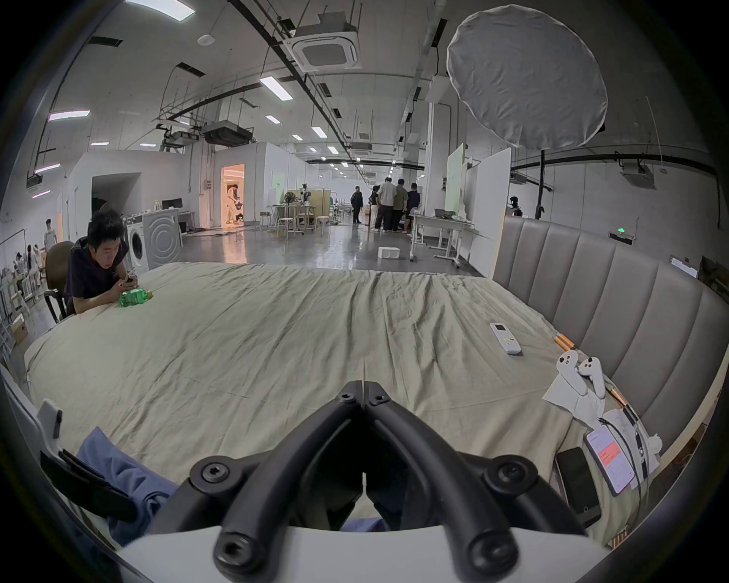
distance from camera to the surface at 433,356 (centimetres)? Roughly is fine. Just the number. 44
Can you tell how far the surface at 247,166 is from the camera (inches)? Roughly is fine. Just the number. 228
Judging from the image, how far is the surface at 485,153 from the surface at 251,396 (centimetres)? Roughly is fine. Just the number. 797
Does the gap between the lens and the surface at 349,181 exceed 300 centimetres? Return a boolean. true
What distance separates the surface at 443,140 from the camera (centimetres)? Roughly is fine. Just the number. 477
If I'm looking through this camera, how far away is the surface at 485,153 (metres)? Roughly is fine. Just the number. 5.33
